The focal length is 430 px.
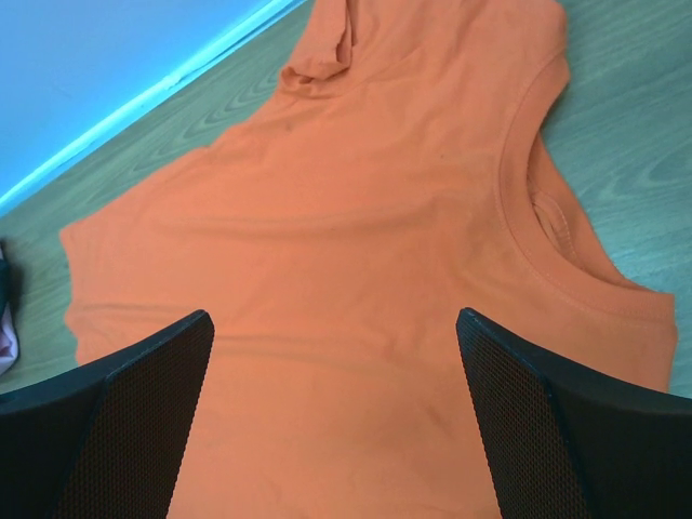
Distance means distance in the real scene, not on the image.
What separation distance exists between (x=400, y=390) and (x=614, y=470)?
27.3cm

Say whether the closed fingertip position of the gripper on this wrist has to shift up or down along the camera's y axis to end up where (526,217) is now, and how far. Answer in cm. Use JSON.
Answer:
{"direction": "up", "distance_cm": 5.1}

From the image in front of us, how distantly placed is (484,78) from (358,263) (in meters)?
0.18

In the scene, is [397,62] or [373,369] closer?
[373,369]

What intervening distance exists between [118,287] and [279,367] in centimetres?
25.8

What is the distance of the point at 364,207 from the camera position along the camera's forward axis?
36.2 cm

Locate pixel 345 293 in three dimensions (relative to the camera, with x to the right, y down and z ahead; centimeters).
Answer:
(-0.3, 2.7, 35.9)

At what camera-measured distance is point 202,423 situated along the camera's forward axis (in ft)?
1.36

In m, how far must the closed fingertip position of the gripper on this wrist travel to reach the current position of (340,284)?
0.21

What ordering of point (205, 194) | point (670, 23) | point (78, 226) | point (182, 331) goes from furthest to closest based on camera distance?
point (78, 226) > point (205, 194) > point (670, 23) > point (182, 331)

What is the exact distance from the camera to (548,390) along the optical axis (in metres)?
0.08

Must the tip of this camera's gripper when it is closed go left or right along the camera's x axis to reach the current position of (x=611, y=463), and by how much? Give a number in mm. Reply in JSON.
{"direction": "right", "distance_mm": 45}

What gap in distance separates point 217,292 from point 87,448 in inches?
14.17

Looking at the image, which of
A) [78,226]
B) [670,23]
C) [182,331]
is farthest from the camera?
[78,226]

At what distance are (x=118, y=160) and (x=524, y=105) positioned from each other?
0.49 meters

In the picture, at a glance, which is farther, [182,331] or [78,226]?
[78,226]

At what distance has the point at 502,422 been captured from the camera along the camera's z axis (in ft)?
0.35

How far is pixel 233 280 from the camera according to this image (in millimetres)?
421

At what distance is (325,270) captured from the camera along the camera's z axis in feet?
1.22

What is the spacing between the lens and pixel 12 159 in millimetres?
614

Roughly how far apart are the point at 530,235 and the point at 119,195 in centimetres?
48.4

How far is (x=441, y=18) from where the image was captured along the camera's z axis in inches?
13.84

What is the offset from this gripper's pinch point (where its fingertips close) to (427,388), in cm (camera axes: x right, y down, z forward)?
(6.5, 7.5, 16.7)

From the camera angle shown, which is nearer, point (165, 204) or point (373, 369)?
point (373, 369)

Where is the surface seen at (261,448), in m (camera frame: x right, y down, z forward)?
(-0.079, 0.168, 0.380)

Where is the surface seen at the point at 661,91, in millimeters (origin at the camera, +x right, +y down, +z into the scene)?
(201, -110, 270)

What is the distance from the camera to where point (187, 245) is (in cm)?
46.0
